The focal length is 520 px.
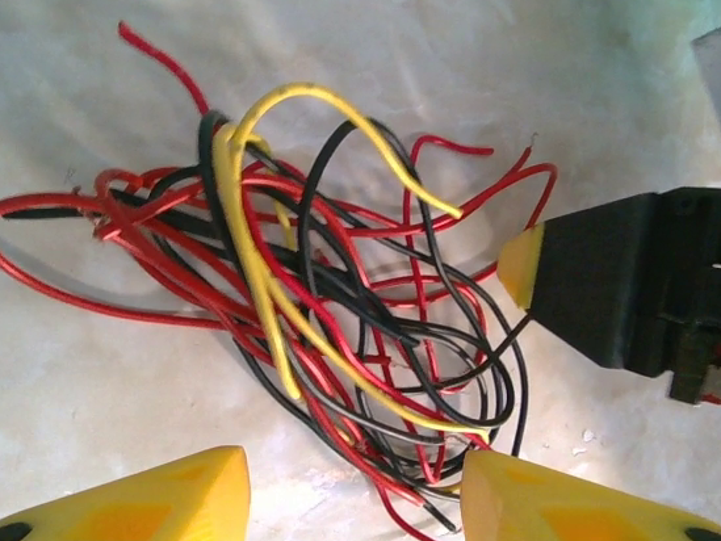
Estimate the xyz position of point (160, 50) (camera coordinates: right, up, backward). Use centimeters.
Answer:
(-6.8, 7.5, -17.6)

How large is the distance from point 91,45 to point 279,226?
8.4 cm

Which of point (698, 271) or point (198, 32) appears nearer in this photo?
point (698, 271)

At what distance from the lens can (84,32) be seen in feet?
0.54

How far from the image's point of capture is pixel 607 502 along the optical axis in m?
0.07

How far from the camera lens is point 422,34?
8.88 inches

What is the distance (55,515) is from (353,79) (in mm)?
185

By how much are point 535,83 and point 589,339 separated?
0.14 m

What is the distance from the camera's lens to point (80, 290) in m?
0.16

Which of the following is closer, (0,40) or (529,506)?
(529,506)

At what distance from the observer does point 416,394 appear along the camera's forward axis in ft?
0.71

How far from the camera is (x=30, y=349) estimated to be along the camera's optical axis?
158 mm

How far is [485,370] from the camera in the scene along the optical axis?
0.22 metres

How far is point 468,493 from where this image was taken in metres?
0.09

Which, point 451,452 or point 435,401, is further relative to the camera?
point 451,452

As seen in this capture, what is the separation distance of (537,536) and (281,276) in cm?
8.9

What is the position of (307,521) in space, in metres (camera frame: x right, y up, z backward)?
(-0.021, -0.100, -0.201)

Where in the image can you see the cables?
(335,309)
